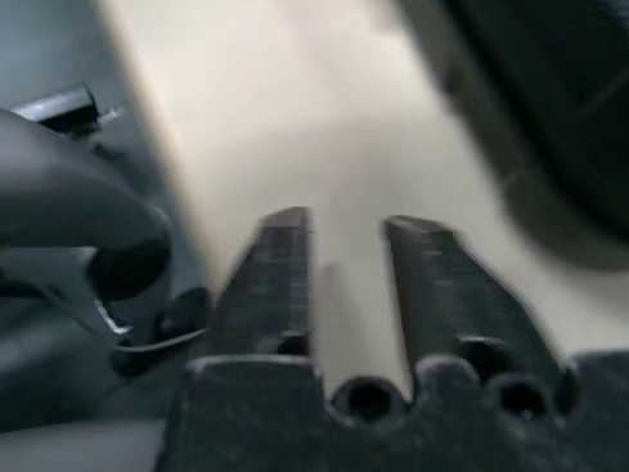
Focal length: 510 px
What's the camera's distance to the surface at column 553, row 299?
Answer: 0.129m.
If you measured straight from the surface at column 122, row 4 to the surface at column 351, row 66 with a ruler, what would you get?
Answer: 0.076m.
Distance from camera: which is greater, the surface at column 291, row 347 or the surface at column 351, row 66?
Answer: The surface at column 351, row 66.
Tell me: the surface at column 585, row 183 or the surface at column 122, row 4, which is nearer the camera?
Answer: The surface at column 585, row 183.
Tell me how far into the scene the surface at column 511, row 129 sits, measured from the camera.
Answer: 0.138m.
Depth of the surface at column 284, row 136 from the viewer?
Answer: 0.143m.
